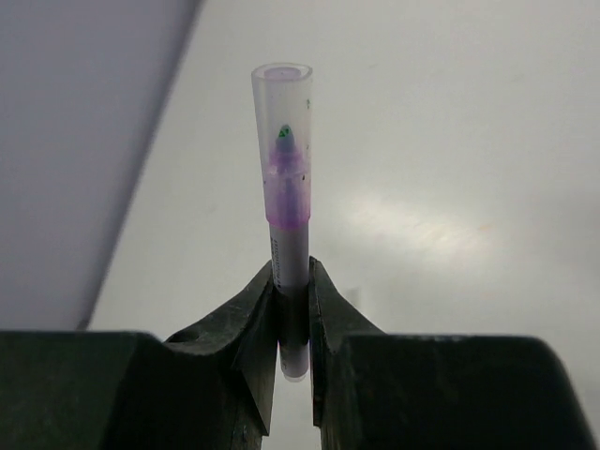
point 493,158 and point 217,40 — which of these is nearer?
point 493,158

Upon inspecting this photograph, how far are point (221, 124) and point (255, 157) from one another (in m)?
0.12

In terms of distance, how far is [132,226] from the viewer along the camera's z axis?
723mm

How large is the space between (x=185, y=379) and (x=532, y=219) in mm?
372

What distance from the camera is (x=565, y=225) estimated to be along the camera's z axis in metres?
0.33

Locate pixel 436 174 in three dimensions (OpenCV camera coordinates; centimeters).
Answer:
(14.1, -5.2, 40.2)

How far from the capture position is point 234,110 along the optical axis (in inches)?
24.35

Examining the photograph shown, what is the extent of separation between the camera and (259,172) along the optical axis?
21.89 inches

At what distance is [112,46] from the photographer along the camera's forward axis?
61.3cm

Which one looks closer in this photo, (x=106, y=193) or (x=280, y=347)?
(x=280, y=347)

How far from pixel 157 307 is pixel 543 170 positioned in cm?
58.9

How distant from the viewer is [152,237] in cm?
67.8

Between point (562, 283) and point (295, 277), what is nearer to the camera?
point (295, 277)

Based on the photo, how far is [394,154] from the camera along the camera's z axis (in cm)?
43.6

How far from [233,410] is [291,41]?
602mm

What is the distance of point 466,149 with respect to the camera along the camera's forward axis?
390 millimetres

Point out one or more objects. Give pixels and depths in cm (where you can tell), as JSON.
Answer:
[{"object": "clear pen cap", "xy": [280, 97]}, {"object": "grey-purple pen", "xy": [289, 247], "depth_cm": 10.7}]

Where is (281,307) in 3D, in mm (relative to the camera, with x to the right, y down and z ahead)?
(-8, 27, 120)
